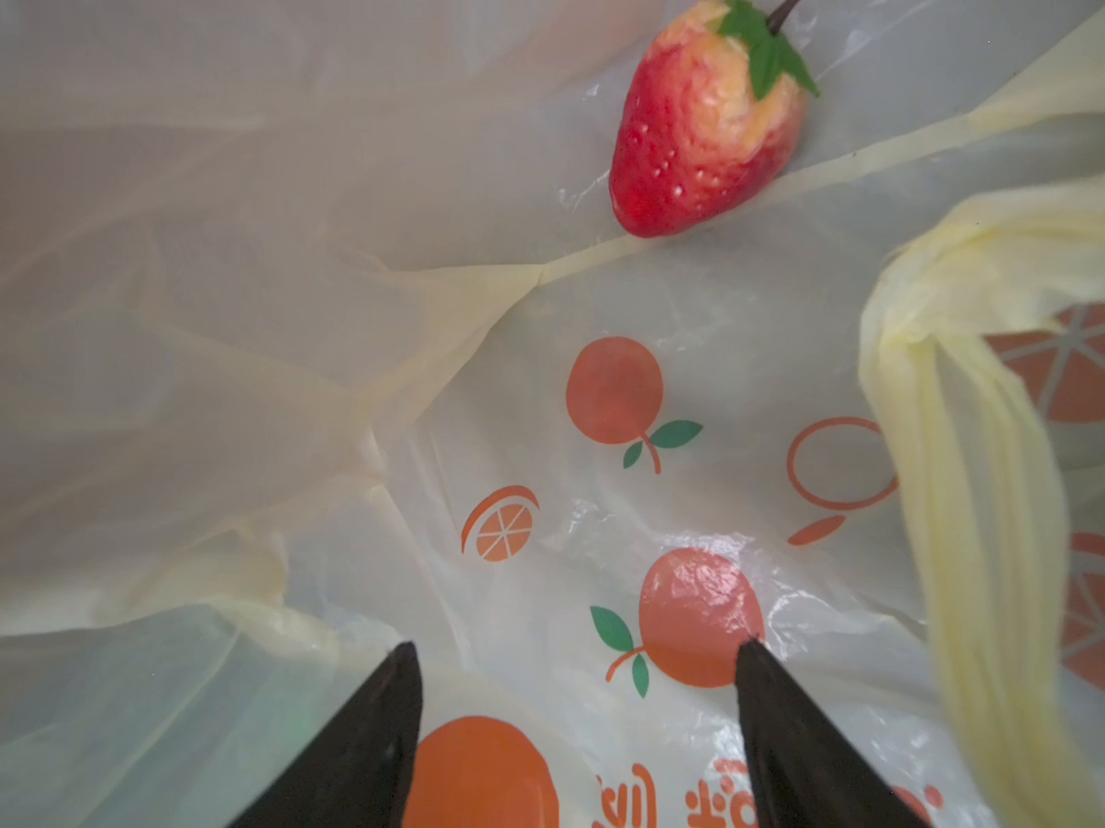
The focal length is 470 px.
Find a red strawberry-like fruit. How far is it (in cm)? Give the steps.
Position in the image: (715, 101)
Edges: (631, 83), (794, 150)
Span in the image = √((794 - 631)² + (150 - 83)²) = 176 px
True span ≈ 5.5 cm
Distance = focal length · true span / span in the image = 470 · 5.5 / 176 = 14.7 cm
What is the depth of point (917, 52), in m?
0.152
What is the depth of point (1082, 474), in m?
0.129
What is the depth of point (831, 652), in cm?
16.0
